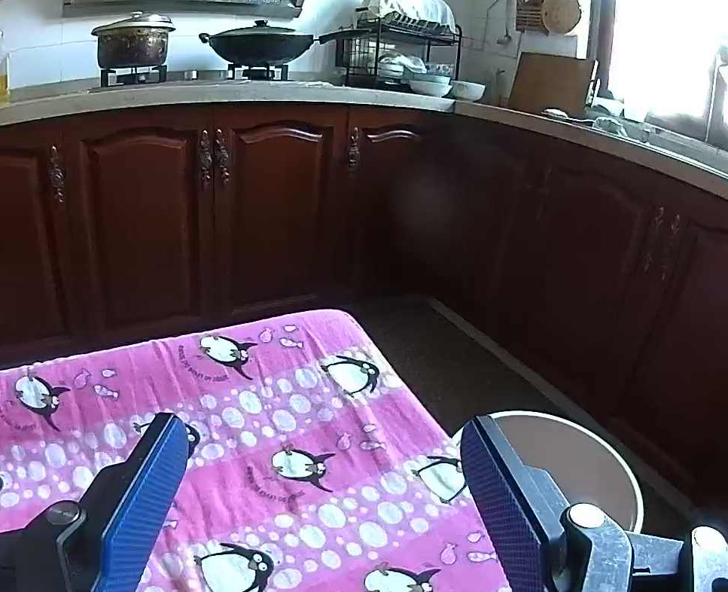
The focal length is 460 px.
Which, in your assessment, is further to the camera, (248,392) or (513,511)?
(248,392)

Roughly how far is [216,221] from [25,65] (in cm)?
94.7

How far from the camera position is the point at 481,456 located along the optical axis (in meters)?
0.10

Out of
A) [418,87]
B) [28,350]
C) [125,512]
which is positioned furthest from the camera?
[418,87]

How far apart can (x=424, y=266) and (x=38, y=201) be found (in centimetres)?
133.0

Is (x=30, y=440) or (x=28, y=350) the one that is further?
(x=28, y=350)

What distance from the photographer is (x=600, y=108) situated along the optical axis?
1.54 meters

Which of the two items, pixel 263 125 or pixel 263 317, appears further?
pixel 263 317

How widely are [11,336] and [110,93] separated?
73.0 cm

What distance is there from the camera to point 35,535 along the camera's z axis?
6.0cm

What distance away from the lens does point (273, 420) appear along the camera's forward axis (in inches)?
16.37

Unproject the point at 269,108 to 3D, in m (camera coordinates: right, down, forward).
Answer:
(-0.250, -0.516, 1.185)

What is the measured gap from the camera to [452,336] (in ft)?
5.37

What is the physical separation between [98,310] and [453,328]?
120.1 centimetres

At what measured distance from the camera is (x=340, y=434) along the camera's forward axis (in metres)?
0.41

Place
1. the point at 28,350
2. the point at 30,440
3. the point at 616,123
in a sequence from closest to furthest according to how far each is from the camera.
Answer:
the point at 30,440
the point at 28,350
the point at 616,123

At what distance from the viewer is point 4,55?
0.98 metres

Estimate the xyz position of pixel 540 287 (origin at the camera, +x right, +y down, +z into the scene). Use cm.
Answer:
(52.9, -2.8, 132.3)

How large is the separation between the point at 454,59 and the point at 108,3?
1.42 m

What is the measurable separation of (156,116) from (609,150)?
114.6cm

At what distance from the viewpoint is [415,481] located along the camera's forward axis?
1.220ft

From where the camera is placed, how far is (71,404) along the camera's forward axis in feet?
1.17

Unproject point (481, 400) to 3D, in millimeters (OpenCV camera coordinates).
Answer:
(358, 311, 1349)
